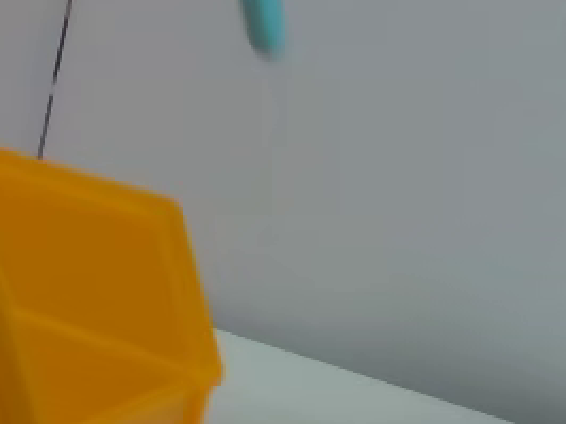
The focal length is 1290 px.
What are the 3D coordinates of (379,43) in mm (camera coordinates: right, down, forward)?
(60, -104, 818)

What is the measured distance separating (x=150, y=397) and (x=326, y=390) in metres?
0.298

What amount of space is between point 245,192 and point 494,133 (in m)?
0.162

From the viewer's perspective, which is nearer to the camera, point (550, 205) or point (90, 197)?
point (90, 197)

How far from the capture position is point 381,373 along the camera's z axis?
2.782 ft

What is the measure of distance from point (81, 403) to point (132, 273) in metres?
0.054

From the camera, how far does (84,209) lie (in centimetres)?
50.2

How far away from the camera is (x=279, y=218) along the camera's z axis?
84.5cm

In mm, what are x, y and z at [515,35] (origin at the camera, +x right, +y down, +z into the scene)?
(140, -106, 804)

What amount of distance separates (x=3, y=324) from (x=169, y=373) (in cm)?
12.6

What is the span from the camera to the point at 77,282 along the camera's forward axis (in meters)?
0.505

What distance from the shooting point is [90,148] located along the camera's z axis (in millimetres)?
861

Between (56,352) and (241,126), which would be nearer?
(56,352)

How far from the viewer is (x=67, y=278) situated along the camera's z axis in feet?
1.659

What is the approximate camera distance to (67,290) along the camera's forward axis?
1.660 ft

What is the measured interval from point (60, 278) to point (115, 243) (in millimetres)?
28

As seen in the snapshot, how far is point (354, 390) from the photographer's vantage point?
29.54 inches

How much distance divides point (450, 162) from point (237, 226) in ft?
0.470

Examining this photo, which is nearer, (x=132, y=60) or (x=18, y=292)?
(x=18, y=292)

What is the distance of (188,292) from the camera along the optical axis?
1.638ft

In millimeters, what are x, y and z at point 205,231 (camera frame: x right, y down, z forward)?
(-51, 12, 855)
